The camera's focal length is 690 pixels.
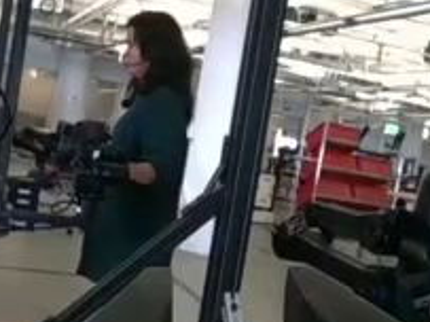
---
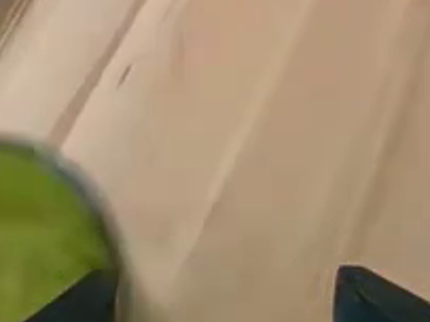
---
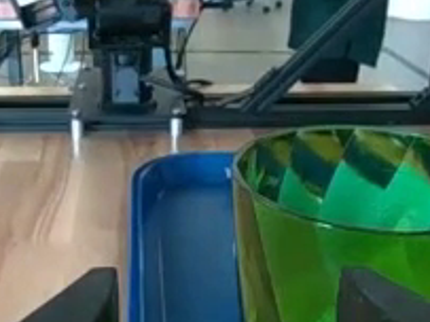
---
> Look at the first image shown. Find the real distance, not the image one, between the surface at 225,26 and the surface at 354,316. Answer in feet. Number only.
15.4
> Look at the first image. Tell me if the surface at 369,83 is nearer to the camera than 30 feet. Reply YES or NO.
YES
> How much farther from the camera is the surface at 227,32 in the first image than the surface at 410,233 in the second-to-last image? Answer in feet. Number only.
14.2
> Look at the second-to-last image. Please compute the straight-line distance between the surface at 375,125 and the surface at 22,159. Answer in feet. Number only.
0.6
